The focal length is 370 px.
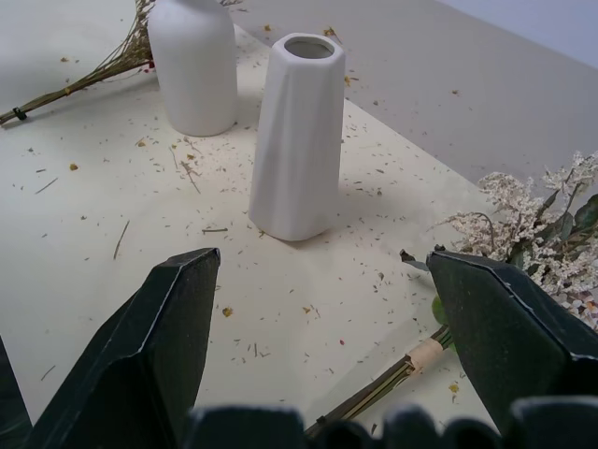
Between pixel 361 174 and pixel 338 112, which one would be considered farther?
pixel 361 174

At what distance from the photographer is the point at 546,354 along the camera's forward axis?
0.062 meters

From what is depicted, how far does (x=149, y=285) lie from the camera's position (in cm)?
7.2

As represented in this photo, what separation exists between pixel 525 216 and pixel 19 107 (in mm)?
475

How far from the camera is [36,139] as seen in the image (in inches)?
13.80

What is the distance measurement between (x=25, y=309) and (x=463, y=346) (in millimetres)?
272

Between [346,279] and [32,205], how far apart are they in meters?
0.262

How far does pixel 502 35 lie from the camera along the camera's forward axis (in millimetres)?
641

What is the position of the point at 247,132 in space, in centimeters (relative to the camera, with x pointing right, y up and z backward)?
(-5.1, 9.7, -39.2)

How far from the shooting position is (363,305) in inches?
10.70

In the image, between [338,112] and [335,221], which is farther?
[335,221]

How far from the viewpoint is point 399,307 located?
275 mm

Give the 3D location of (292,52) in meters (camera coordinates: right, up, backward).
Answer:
(-0.001, 0.105, -0.225)

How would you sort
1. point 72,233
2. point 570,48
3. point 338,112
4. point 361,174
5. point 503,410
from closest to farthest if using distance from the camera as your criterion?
1. point 503,410
2. point 338,112
3. point 72,233
4. point 361,174
5. point 570,48

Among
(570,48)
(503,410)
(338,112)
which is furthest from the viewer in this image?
(570,48)

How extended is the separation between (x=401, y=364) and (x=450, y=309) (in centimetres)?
14.9

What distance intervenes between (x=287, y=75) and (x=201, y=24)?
141 mm

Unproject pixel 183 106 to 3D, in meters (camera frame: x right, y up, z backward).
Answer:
(-0.105, 0.111, -0.348)

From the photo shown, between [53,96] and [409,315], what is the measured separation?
0.401m

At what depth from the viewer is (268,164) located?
25.2 centimetres

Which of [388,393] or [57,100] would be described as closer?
[388,393]

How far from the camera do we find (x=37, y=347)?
0.230 metres

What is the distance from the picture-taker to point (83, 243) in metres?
0.281
